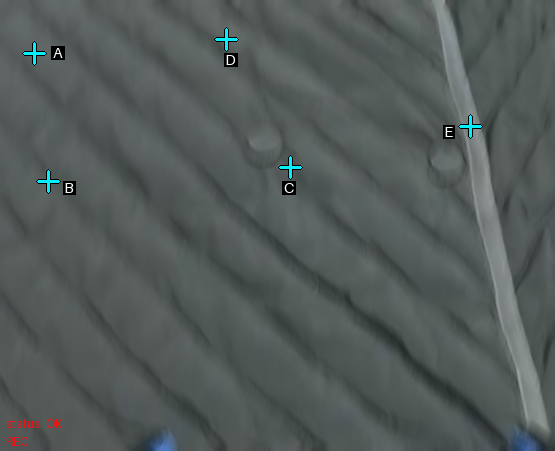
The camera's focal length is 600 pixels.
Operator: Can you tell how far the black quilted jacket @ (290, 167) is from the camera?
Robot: 0.245 m.
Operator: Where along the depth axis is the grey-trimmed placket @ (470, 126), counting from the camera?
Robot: 0.248 m.
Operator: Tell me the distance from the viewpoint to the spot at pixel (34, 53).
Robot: 0.287 m.
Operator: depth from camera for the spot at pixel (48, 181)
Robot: 0.250 m.
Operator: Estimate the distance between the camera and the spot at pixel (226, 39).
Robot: 0.282 m.
